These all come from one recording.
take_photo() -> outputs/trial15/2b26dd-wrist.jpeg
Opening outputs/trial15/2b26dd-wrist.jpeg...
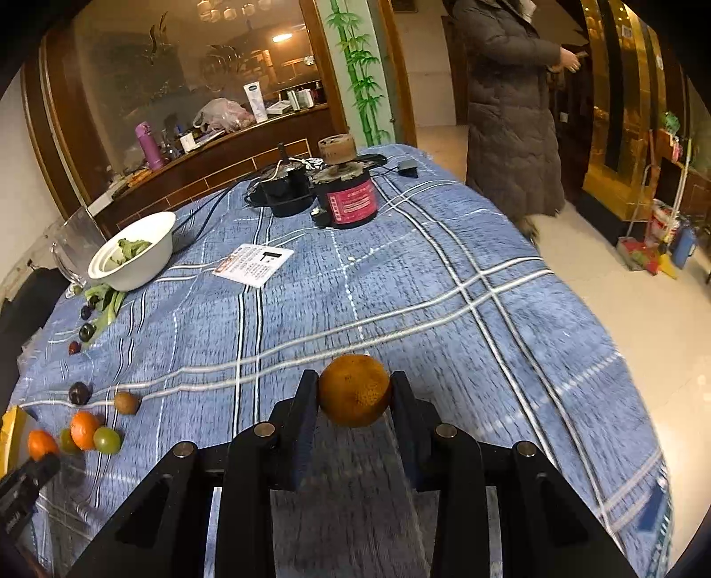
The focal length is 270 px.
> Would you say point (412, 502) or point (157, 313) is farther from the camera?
Point (157, 313)
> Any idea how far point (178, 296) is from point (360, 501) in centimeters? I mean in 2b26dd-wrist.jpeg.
25.5 centimetres
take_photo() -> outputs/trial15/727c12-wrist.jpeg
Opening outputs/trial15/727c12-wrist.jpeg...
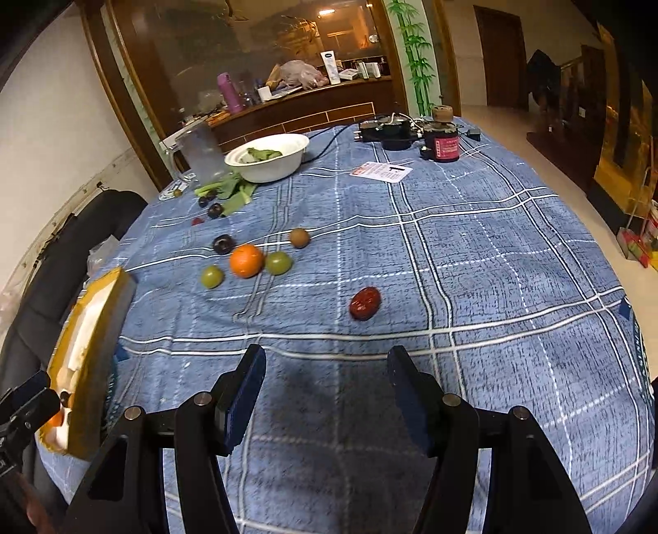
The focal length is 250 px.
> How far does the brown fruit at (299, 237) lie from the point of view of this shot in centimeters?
26.4 centimetres
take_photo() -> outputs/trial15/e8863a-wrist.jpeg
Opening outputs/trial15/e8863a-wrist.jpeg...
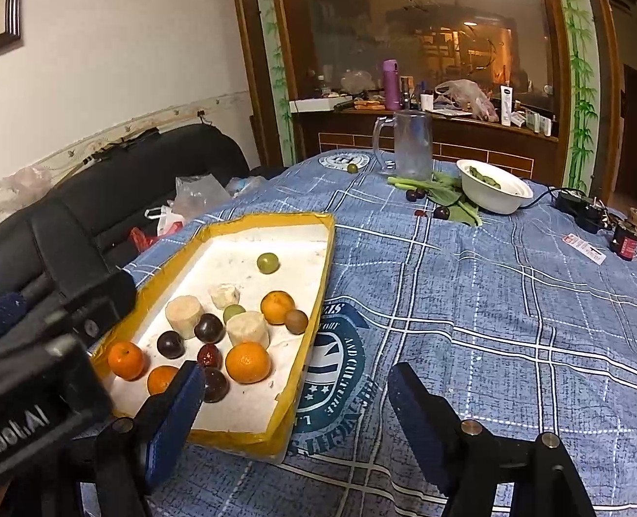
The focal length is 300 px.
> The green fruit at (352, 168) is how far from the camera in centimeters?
65.3 centimetres
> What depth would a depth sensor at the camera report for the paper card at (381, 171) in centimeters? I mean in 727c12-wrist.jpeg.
34.6 centimetres
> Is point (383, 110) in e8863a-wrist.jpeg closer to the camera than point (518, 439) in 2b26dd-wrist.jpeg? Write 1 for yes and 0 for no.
0
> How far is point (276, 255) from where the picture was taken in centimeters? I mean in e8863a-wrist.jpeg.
35.6 centimetres
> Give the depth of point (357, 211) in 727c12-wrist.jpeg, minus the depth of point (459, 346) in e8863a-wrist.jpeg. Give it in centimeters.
4.9 centimetres
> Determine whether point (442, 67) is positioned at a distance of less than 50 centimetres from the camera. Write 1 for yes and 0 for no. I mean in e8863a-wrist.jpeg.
0
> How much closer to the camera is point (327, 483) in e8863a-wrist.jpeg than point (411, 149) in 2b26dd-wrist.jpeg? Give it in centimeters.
26.7 centimetres
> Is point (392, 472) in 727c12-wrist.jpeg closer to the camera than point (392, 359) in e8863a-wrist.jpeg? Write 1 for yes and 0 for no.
1
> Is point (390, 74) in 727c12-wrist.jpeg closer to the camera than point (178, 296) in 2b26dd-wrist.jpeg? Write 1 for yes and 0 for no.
0
